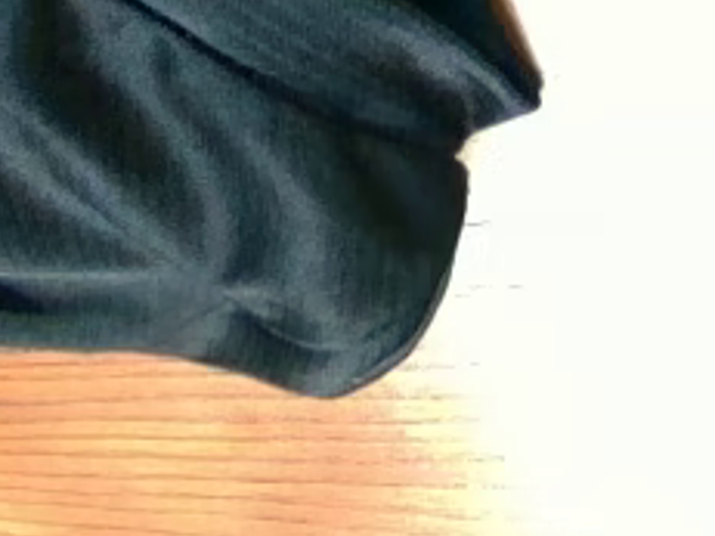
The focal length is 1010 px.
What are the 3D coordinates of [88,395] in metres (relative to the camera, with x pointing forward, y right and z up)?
(0.205, -0.057, -0.027)

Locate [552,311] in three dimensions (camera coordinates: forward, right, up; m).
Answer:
(0.156, 0.028, -0.007)

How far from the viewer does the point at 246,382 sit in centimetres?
18.7

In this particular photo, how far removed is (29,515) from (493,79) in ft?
0.585

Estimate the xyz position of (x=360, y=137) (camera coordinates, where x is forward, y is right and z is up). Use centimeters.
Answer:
(12.8, 0.0, 1.6)

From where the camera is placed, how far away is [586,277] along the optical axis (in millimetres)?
151

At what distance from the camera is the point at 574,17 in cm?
12.7

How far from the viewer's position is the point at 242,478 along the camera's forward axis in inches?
8.20

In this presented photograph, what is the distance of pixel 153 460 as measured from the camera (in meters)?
0.214

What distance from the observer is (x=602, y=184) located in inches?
5.52

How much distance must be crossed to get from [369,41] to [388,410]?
0.080 meters

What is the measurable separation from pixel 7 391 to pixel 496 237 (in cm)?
12.0

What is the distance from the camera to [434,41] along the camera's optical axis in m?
0.121

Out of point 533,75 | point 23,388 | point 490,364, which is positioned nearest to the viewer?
point 533,75

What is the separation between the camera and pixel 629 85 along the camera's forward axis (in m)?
0.130

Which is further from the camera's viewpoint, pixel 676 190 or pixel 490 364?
pixel 490 364

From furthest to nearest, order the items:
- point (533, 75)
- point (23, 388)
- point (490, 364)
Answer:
point (23, 388)
point (490, 364)
point (533, 75)

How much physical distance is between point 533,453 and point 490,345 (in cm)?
2.5

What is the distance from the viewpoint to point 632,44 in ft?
0.417

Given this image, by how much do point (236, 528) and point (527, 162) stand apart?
119 mm

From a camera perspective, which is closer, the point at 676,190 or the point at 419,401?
the point at 676,190

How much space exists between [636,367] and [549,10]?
5.9 cm
